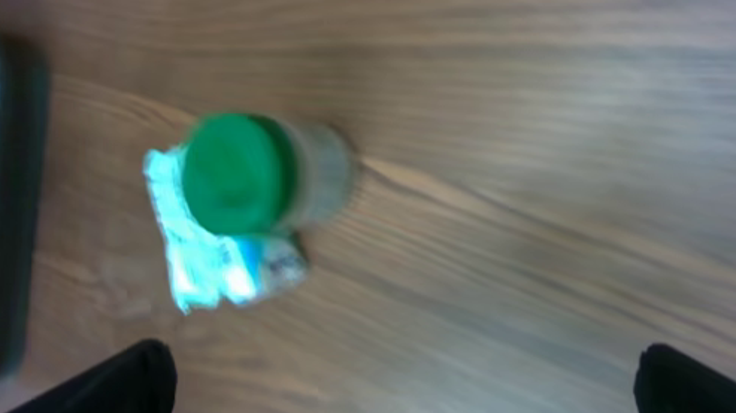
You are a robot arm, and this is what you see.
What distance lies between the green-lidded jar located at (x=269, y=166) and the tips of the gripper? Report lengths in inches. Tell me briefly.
6.5 inches away.
